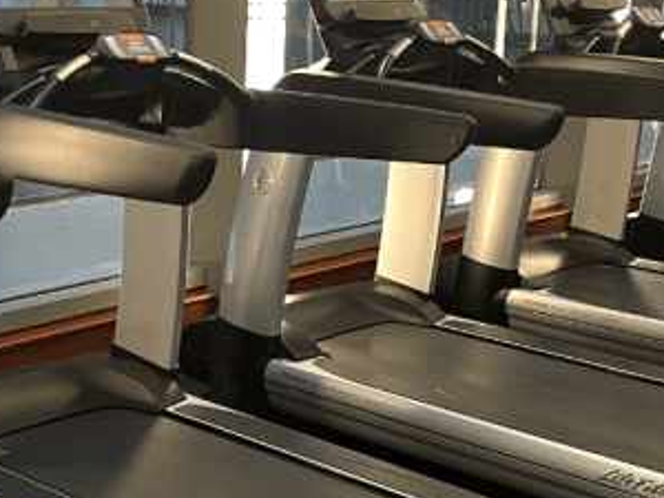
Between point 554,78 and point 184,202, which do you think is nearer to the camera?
point 184,202

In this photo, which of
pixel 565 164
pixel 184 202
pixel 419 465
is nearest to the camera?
pixel 184 202

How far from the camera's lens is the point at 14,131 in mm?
2782

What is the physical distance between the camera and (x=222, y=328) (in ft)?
12.8

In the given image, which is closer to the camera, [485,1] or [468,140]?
[468,140]

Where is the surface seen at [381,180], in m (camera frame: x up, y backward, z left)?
(0.29, -6.18, -0.21)

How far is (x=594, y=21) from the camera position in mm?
5028

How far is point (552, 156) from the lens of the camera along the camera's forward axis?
6.20 m

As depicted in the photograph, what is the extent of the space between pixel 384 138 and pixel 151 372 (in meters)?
0.80

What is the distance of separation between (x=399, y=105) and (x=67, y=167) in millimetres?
1030

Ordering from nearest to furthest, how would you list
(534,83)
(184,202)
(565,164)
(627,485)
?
(184,202), (627,485), (534,83), (565,164)

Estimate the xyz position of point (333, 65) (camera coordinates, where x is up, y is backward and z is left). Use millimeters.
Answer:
(515, -4122, -3)

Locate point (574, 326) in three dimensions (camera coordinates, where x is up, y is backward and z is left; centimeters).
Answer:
(-23, -448, -72)

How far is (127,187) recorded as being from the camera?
2595 mm

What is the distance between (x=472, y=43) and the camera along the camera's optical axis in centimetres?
425

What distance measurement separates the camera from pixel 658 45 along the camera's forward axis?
513 cm

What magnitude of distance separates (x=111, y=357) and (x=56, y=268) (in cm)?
112

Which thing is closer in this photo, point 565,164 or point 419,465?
point 419,465

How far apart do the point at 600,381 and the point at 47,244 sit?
2.09m

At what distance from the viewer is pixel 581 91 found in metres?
4.37

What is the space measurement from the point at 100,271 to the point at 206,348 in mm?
683

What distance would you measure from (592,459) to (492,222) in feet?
4.48

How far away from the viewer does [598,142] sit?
5169 mm
